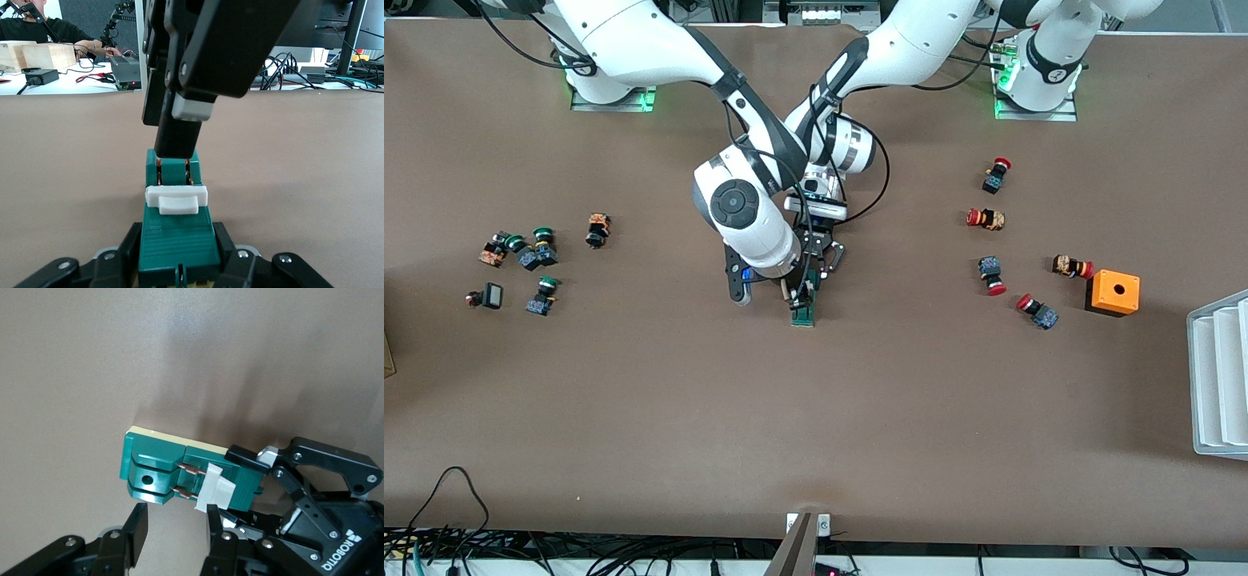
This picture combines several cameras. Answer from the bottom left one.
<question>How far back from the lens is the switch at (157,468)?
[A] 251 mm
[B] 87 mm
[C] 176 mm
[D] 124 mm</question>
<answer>C</answer>
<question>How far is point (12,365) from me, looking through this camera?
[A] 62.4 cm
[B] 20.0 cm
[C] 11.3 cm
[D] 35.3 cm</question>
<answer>B</answer>
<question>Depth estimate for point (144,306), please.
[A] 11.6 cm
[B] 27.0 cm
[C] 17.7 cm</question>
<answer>C</answer>
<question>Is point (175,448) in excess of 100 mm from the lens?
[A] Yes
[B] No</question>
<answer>A</answer>
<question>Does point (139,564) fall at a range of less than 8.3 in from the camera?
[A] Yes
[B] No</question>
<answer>B</answer>
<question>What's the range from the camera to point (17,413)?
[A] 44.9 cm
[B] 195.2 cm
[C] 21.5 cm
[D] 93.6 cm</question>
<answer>C</answer>
